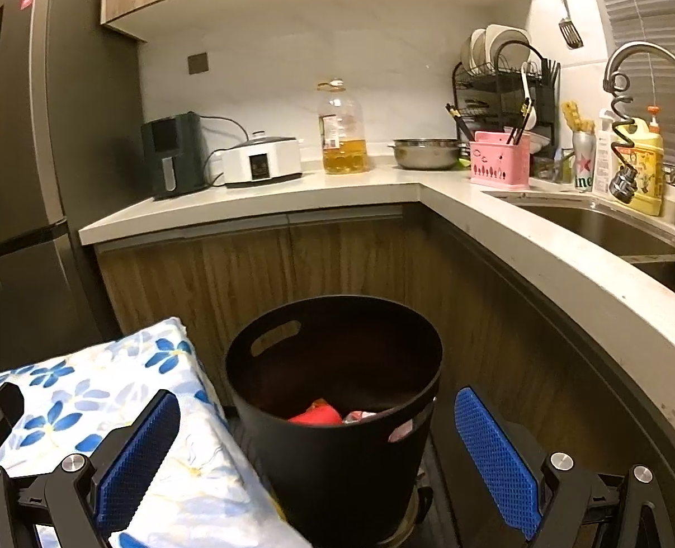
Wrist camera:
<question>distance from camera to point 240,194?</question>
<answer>Around 89.8 cm</answer>
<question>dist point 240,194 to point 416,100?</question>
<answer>Around 85.2 cm</answer>
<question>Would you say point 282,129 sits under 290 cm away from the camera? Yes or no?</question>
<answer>Yes</answer>
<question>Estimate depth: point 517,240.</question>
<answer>Around 37.5 cm</answer>
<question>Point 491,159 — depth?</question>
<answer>Around 74.0 cm</answer>
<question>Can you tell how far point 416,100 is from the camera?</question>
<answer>Around 125.3 cm</answer>
